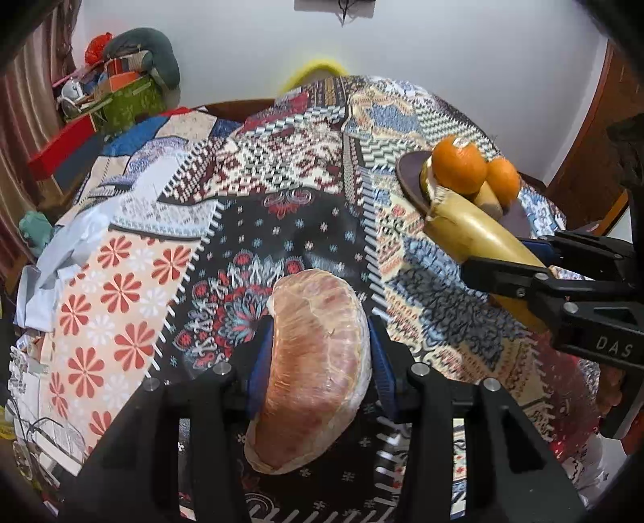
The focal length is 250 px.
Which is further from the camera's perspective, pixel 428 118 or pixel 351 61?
pixel 351 61

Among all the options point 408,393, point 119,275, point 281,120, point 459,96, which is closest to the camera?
point 408,393

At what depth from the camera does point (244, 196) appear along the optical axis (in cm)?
21.7

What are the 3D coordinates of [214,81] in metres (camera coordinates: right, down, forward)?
(-0.637, -1.049, 1.075)

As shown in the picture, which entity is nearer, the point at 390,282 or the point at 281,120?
the point at 390,282

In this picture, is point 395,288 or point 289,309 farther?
point 395,288

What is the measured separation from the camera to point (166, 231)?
0.671 feet

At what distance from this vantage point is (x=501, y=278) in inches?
3.86

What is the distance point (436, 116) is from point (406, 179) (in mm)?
390

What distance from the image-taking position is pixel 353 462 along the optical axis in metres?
0.096

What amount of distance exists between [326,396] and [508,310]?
10.7 centimetres

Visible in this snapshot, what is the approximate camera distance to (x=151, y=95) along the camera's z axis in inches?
36.33

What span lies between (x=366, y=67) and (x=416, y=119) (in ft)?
3.265

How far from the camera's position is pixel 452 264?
201 millimetres

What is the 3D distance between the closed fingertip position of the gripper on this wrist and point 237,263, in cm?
7.8

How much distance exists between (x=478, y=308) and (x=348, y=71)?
1.433 m

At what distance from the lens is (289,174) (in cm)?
22.9

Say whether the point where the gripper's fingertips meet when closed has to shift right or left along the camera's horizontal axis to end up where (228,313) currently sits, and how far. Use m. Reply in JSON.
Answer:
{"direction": "left", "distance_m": 0.059}

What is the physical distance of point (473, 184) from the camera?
0.215m

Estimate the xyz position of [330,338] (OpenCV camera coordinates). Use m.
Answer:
(0.003, 0.032, 0.098)

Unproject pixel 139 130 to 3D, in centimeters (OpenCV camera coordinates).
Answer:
(-65.2, -45.8, 60.8)

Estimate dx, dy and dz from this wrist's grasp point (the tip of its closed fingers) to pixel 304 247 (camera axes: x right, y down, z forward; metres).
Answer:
(-0.013, -0.044, 0.047)

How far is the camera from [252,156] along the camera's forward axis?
24.9 centimetres

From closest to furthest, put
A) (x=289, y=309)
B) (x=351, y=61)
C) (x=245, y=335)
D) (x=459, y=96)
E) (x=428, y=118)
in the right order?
(x=289, y=309) → (x=245, y=335) → (x=428, y=118) → (x=351, y=61) → (x=459, y=96)

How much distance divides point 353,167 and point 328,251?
13.1 centimetres

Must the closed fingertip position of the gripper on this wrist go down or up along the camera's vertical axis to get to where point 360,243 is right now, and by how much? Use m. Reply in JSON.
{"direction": "up", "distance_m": 0.048}
